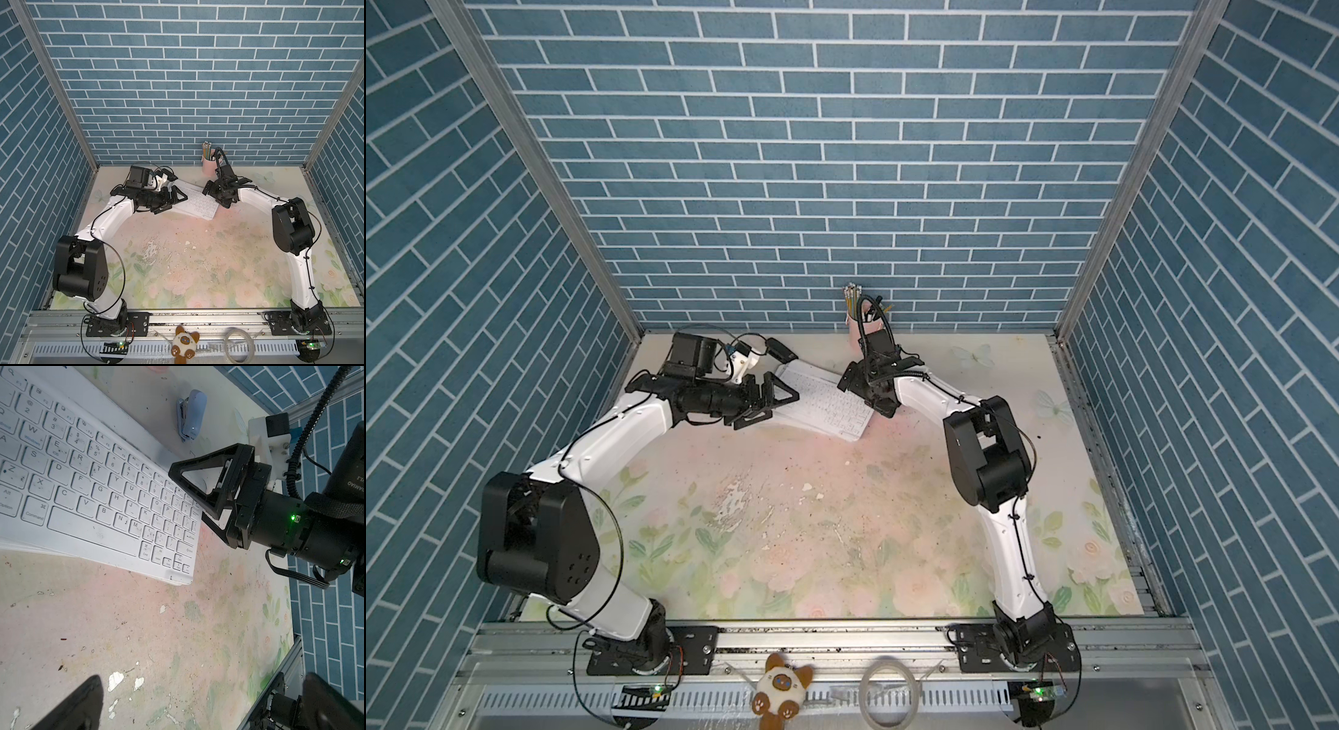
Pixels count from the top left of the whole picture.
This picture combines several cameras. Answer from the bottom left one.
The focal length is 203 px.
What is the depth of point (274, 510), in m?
0.197
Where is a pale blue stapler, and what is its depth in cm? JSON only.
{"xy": [191, 413], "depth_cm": 30.8}
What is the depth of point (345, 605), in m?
0.660
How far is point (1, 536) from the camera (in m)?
0.161
